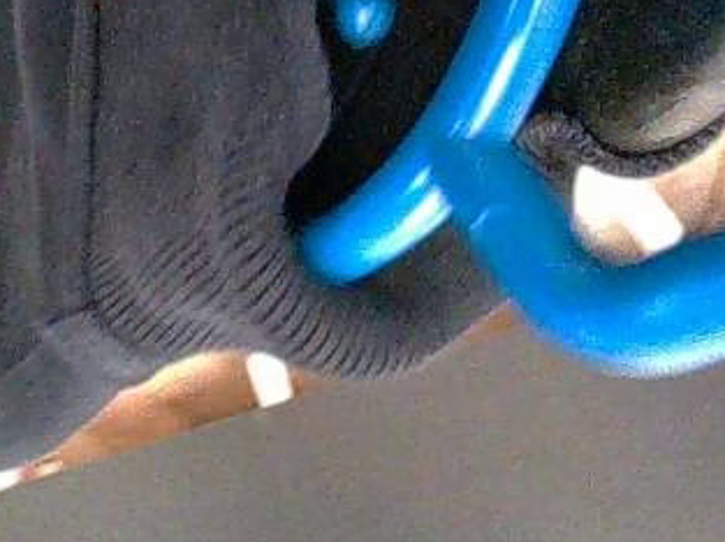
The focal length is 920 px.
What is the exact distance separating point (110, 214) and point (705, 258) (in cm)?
6.0

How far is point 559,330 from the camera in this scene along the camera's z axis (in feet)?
0.23

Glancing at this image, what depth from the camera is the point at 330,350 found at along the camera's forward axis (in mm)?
93

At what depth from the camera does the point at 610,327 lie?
6.8cm

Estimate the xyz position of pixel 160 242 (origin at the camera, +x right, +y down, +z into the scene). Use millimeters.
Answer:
(-21, -3, 93)

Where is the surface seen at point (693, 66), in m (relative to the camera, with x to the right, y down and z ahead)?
(0.028, -0.018, 0.084)

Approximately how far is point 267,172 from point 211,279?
0.01 meters

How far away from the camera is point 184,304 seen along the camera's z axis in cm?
9.3

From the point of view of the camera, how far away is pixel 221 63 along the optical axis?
3.46 inches

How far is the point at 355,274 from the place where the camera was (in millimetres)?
89

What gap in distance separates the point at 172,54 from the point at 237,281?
0.02m

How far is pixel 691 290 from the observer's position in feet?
0.21

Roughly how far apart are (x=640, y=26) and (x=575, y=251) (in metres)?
0.03

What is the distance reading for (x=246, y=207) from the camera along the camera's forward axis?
0.09 m

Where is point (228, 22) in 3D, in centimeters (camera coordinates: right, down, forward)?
(-1.3, -2.4, 8.8)

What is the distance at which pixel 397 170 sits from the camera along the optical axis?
0.08 m
